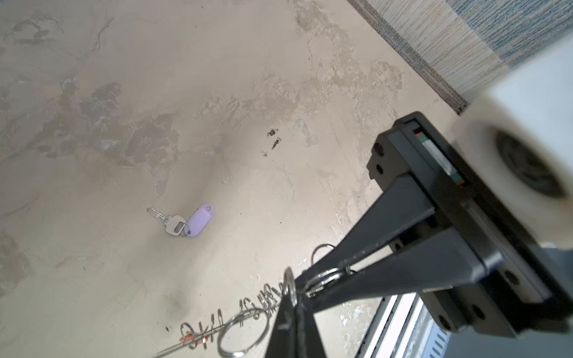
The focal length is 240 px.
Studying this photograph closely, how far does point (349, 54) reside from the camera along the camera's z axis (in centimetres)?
48.8

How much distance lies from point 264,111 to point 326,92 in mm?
132

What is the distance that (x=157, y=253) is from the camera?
332 mm

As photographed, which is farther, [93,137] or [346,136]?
[346,136]

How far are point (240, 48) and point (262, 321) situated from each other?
0.416m

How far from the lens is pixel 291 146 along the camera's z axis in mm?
412

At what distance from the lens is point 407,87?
513mm

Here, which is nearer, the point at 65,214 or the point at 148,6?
the point at 65,214

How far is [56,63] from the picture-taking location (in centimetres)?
34.6

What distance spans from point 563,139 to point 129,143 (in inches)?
16.26

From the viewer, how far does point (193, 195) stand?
1.171 feet

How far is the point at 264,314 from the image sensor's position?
13.79 inches

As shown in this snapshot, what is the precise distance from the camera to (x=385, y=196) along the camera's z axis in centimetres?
11.7

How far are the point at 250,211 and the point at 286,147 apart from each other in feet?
0.382

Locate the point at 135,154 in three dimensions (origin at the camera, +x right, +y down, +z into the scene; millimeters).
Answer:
(-211, -33, 348)

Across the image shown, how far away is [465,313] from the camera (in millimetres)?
127

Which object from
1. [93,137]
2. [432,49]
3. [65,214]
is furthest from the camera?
[432,49]

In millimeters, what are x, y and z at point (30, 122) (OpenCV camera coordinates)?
(-332, -69, 324)

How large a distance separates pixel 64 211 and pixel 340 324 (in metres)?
0.403

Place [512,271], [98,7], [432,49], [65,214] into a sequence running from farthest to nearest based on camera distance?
1. [432,49]
2. [98,7]
3. [65,214]
4. [512,271]

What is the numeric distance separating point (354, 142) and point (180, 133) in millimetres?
299

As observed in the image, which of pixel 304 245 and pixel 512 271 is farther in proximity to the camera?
pixel 304 245

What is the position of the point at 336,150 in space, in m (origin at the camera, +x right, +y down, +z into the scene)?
(0.092, -0.050, 0.433)
